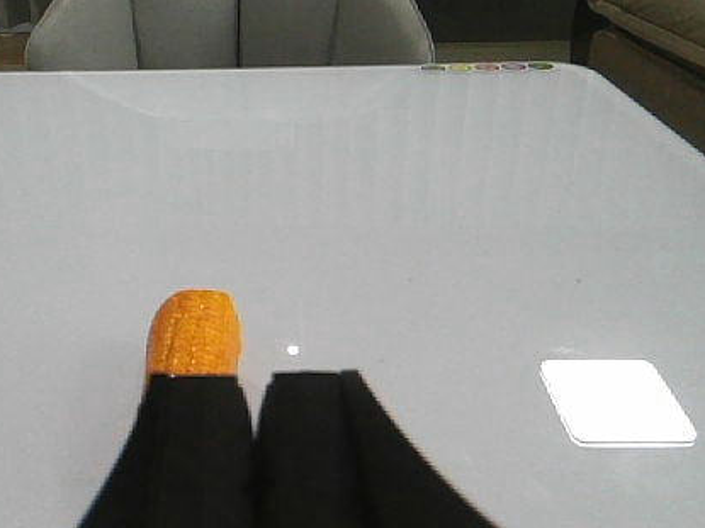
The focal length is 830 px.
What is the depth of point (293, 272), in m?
0.51
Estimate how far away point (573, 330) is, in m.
0.45
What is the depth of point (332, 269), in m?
0.51
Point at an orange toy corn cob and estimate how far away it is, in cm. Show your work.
Position in the image: (196, 333)
Endpoints: (150, 332), (242, 332)
Size in pixels = 242 - 150 = 92 px
Physical size ≈ 4.3 cm
Depth = focal length · physical size / size in pixels = 830 · 4.3 / 92 = 38.8 cm
